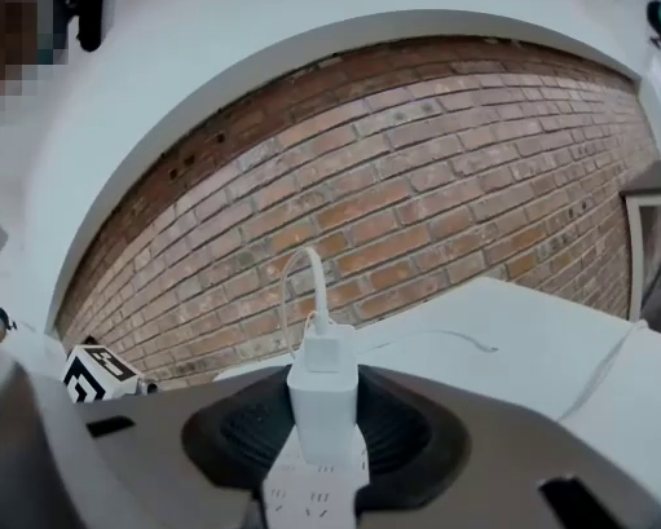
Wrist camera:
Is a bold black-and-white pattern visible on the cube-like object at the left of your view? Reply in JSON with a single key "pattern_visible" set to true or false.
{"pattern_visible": true}
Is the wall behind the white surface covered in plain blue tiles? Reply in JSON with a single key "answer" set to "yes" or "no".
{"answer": "no"}
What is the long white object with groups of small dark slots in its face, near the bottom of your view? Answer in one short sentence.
It is a white power strip.
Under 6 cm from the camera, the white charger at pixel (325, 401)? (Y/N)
N
